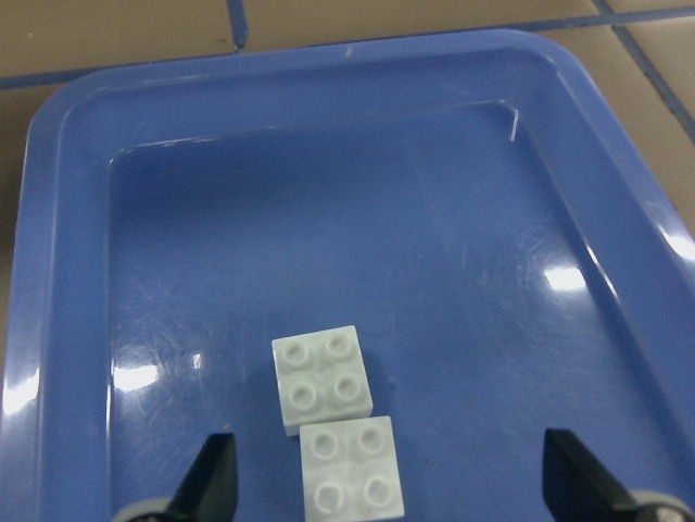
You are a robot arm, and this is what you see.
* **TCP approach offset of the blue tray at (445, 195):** 0.096m
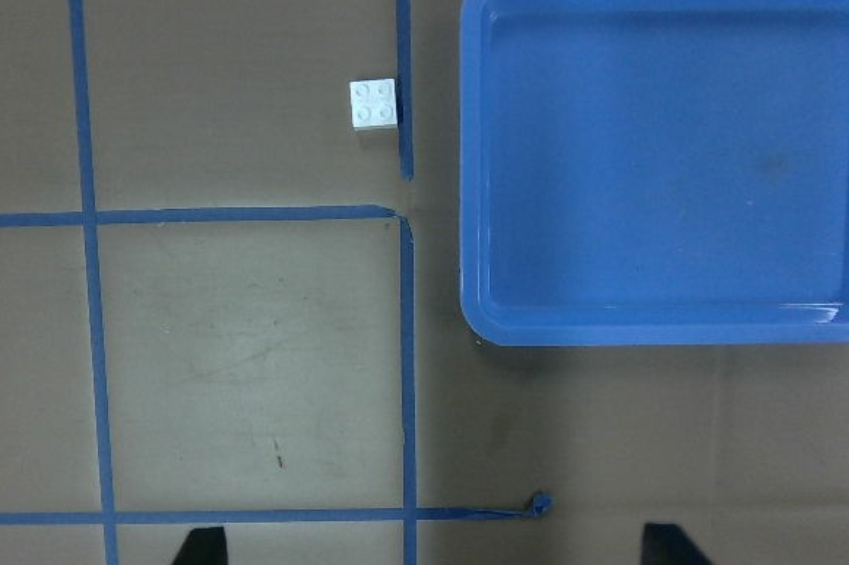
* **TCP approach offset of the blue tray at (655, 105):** 0.355m
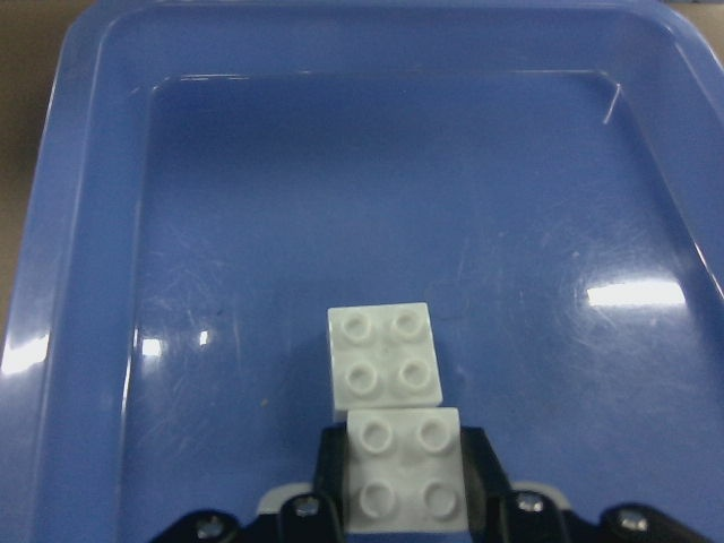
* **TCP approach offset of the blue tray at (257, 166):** 0.060m
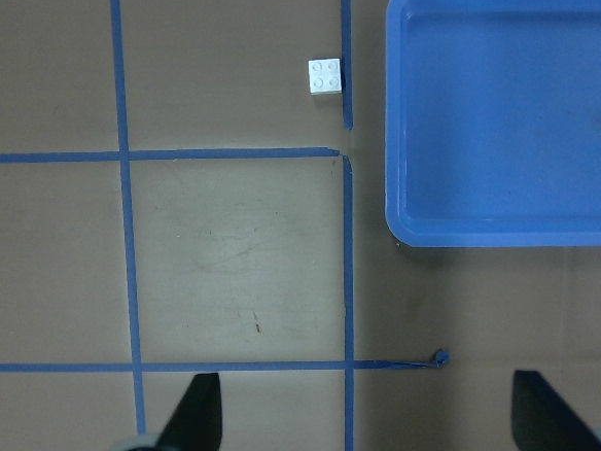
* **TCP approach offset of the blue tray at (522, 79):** 0.329m
